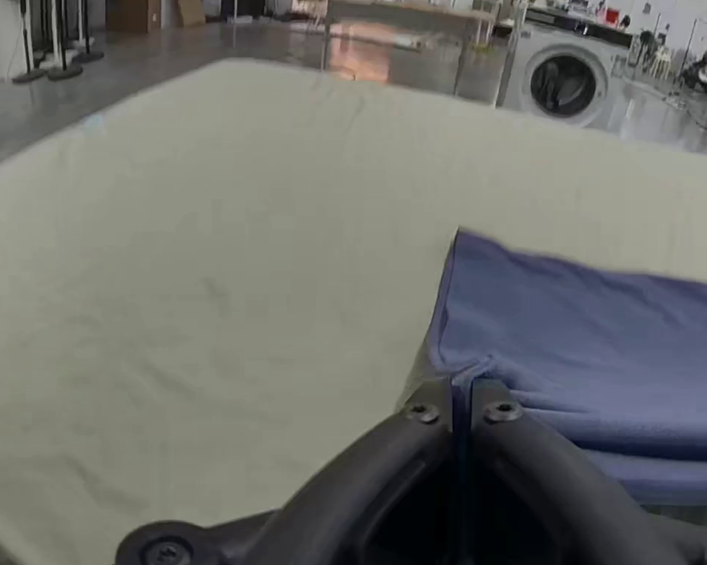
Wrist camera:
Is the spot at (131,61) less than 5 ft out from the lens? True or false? False
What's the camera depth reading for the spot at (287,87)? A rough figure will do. 3 ft
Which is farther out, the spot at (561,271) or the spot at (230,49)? The spot at (230,49)
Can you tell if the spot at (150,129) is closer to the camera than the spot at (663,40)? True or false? True
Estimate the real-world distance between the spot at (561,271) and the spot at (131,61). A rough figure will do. 13 ft
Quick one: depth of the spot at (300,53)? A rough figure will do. 12 ft
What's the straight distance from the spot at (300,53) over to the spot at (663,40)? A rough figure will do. 22 ft
